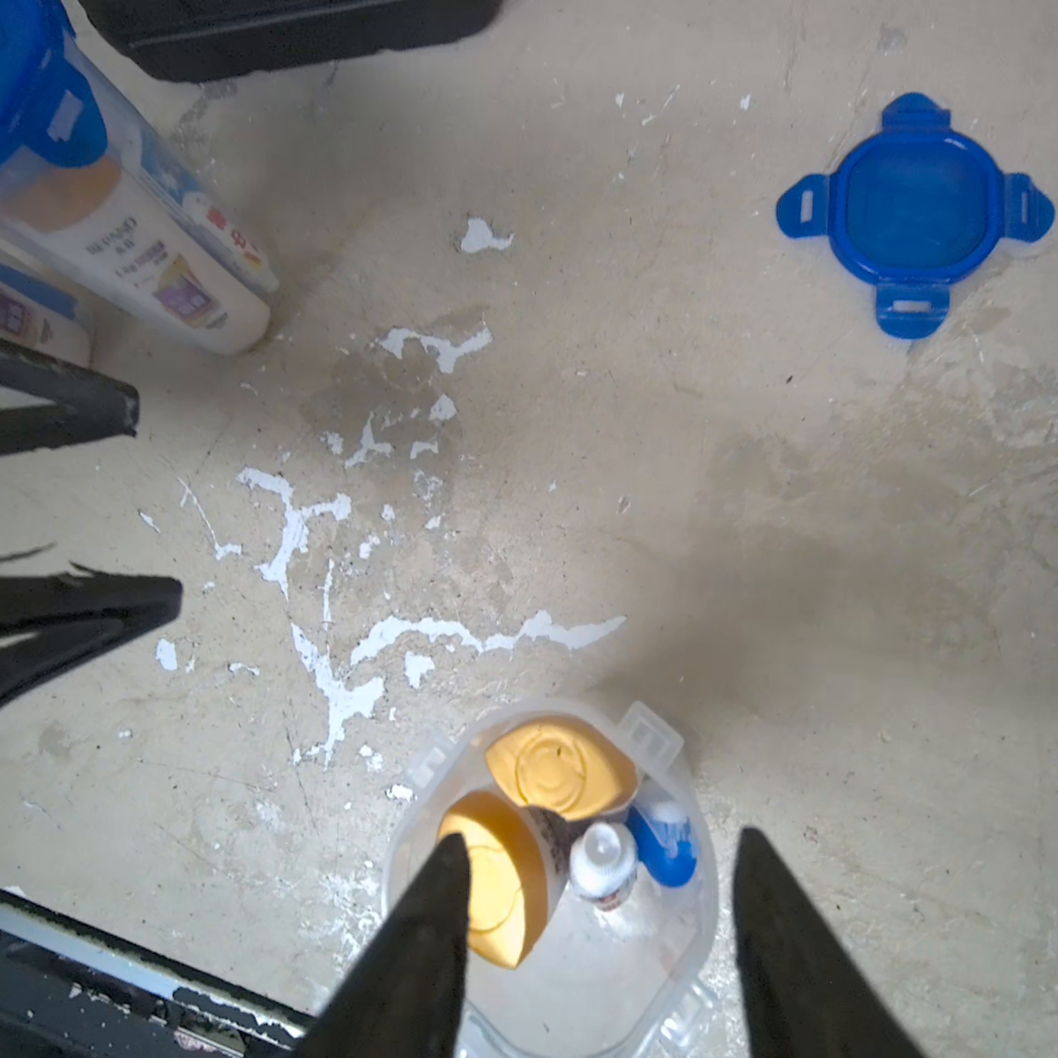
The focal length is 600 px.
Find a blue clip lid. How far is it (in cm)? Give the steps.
Position in the image: (914, 211)
Edge pixels: (849, 270), (985, 151)
Apparent size = sqrt((985 - 849)^2 + (270 - 151)^2) = 181 px
Real size: about 9.0 cm
Depth = focal length * real size / apparent size = 600 * 9.0 / 181 = 29.8 cm
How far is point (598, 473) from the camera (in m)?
0.305
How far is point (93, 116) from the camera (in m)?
0.224
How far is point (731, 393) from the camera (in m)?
0.303
